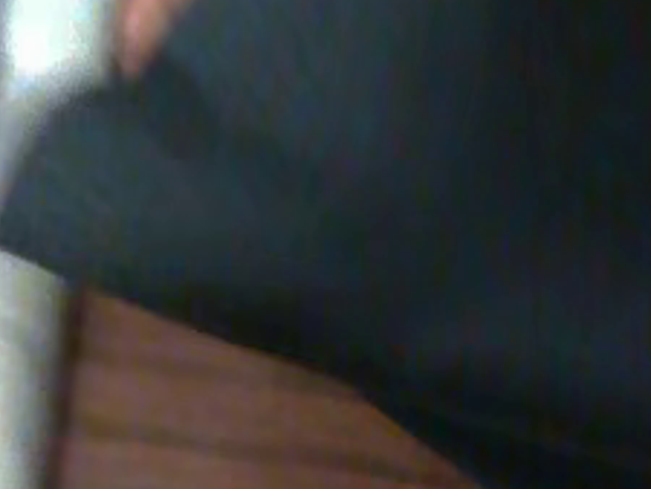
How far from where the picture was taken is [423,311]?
4.45 inches

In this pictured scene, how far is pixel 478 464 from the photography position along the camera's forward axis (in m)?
0.111

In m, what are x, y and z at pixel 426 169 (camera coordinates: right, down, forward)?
(0.012, -0.009, 0.114)

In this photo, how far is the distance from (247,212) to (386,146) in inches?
0.73

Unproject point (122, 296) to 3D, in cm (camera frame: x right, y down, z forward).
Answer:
(-2.4, 0.7, 12.1)

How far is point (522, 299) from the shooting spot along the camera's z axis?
0.111 meters

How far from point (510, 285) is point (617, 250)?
14 mm

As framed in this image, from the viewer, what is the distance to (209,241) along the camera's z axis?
0.389 feet

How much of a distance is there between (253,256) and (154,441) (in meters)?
0.026

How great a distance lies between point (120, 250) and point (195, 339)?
14mm

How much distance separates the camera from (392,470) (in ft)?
0.371

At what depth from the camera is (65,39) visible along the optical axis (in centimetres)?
12.1

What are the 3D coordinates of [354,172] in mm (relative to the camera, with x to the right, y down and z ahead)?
(4, -9, 116)

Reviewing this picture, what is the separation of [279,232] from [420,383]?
0.082 ft

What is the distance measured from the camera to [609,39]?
11.3 centimetres

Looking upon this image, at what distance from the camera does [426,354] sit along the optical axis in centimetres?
11.2

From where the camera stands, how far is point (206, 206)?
119 millimetres
